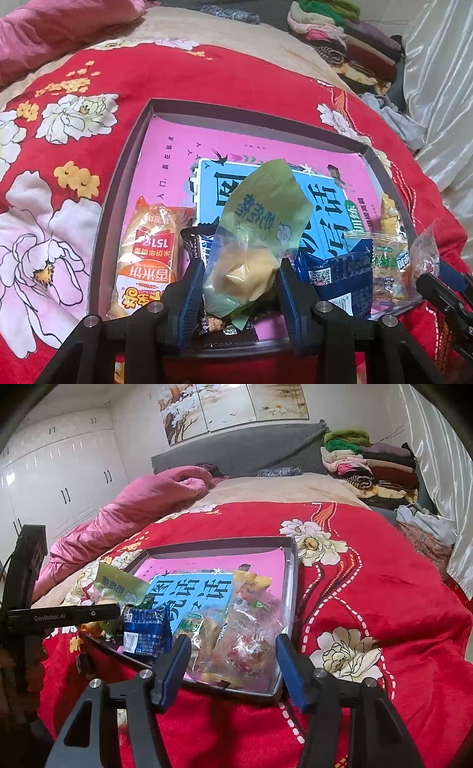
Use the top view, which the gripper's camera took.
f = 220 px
How far into the scene is the spot at pixel [240, 136], counting from the camera? Answer: Approximately 24.8 cm.
how far the spot at pixel [184, 277] from the crinkly green pack seen at [257, 234] Answer: Approximately 4.3 cm.
Which one is deeper in the image, the spot at pixel [303, 39] or the crinkly green pack seen at [257, 234]? Answer: The spot at pixel [303, 39].
Is the spot at pixel [287, 102] or the spot at pixel [417, 267] the nearer one? Answer: The spot at pixel [417, 267].
